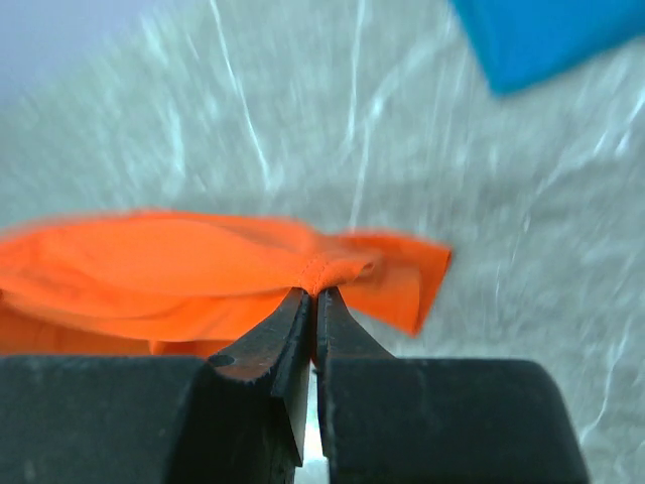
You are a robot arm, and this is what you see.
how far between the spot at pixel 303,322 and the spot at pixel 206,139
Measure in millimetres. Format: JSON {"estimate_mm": 446}
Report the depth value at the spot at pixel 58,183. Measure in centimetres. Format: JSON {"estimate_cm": 60.7}
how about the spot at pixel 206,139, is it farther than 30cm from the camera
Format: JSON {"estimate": true}
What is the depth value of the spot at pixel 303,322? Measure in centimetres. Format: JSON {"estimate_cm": 10.4}
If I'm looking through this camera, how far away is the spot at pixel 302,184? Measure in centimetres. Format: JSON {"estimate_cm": 42.7}
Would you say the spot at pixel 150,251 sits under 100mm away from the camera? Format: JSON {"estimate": false}
